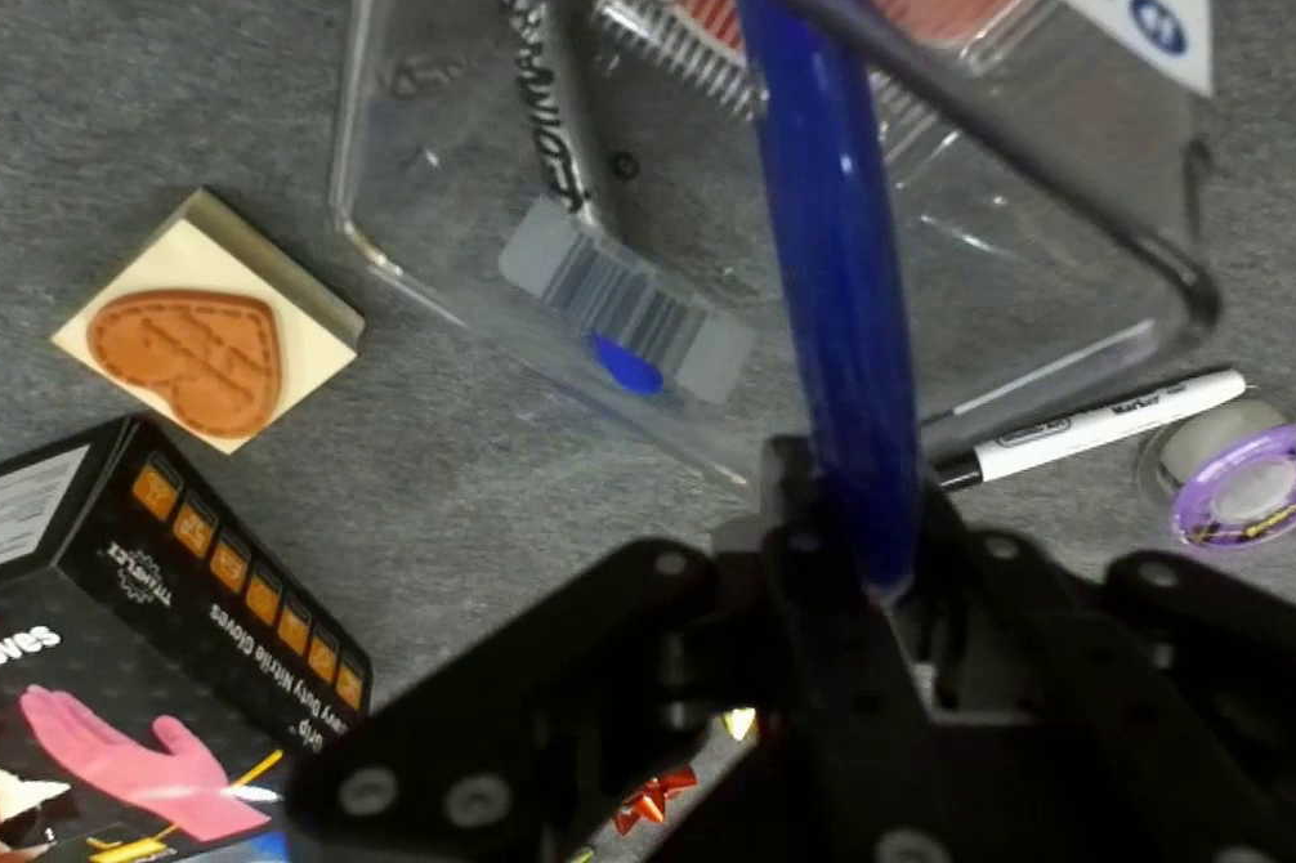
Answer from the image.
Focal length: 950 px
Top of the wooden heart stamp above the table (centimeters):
2.3
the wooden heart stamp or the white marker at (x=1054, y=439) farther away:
white marker
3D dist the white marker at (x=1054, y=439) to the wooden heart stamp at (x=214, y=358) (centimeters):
25.2
